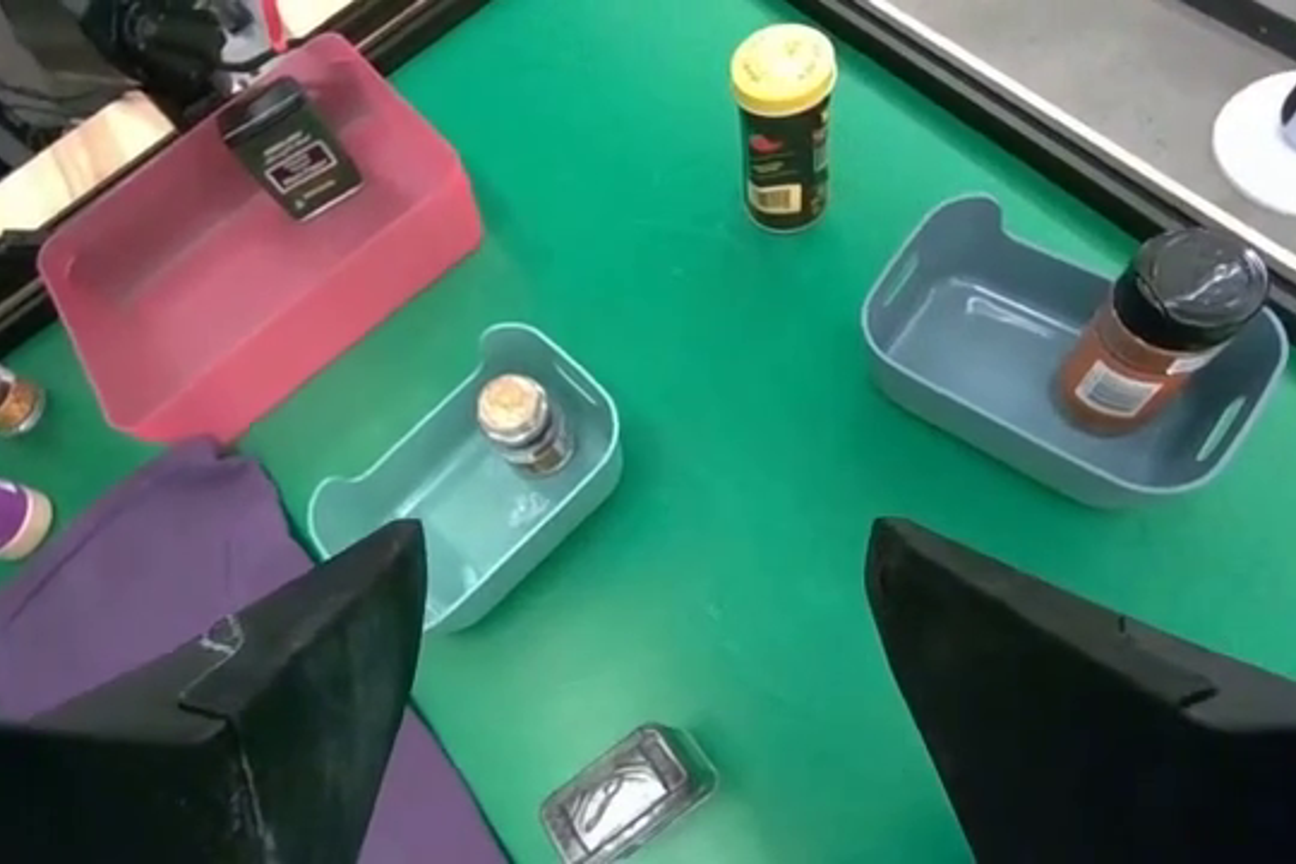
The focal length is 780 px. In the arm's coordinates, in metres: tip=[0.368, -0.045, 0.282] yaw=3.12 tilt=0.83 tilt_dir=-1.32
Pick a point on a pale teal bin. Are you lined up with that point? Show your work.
Pale teal bin: at (466, 490)
Where the gripper would land if lowered vertically: (789, 721)
Gap right in the image ≈ -0.165 m
Gap up in the image ≈ 0.124 m
Image right, in the arm's axes = (cos(yaw), sin(yaw)) = (cos(3.12), sin(3.12)) = (-1.000, 0.022)
Image up, in the arm's axes = (-sin(yaw), cos(yaw)) = (-0.022, -1.000)
Move = gap right * image right + gap up * image up = -0.165 * (-1.000, 0.022) + 0.124 * (-0.022, -1.000) = (0.162, -0.128) m
Target = tip + move = (0.368, -0.045) + (0.162, -0.128) = (0.530, -0.173) m
Length of the move = sqrt(0.162^2 + (-0.128)^2) = 0.206 m
Lined up (within 0.02 m)? 0.206 >= 0.02, so no
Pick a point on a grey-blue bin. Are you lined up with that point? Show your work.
Grey-blue bin: at (1040, 361)
Where the gripper would land if lowered vertically: (789, 721)
Gap right in the image ≈ 0.142 m
Gap up in the image ≈ 0.169 m
Image right, in the arm's axes = (cos(yaw), sin(yaw)) = (cos(3.12), sin(3.12)) = (-1.000, 0.022)
Image up, in the arm's axes = (-sin(yaw), cos(yaw)) = (-0.022, -1.000)
Move = gap right * image right + gap up * image up = 0.142 * (-1.000, 0.022) + 0.169 * (-0.022, -1.000) = (-0.146, -0.166) m
Target = tip + move = (0.368, -0.045) + (-0.146, -0.166) = (0.222, -0.211) m
Length of the move = sqrt((-0.146)^2 + (-0.166)^2) = 0.221 m
Lined up (within 0.02 m)? 0.221 >= 0.02, so no
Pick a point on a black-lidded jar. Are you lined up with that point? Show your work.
Black-lidded jar: at (1148, 325)
Where the gripper would land if lowered vertically: (789, 721)
Gap right in the image ≈ 0.153 m
Gap up in the image ≈ 0.132 m
Image right, in the arm's axes = (cos(yaw), sin(yaw)) = (cos(3.12), sin(3.12)) = (-1.000, 0.022)
Image up, in the arm's axes = (-sin(yaw), cos(yaw)) = (-0.022, -1.000)
Move = gap right * image right + gap up * image up = 0.153 * (-1.000, 0.022) + 0.132 * (-0.022, -1.000) = (-0.156, -0.129) m
Target = tip + move = (0.368, -0.045) + (-0.156, -0.129) = (0.212, -0.174) m
Length of the move = sqrt((-0.156)^2 + (-0.129)^2) = 0.202 m
Lined up (within 0.02 m)? 0.202 >= 0.02, so no
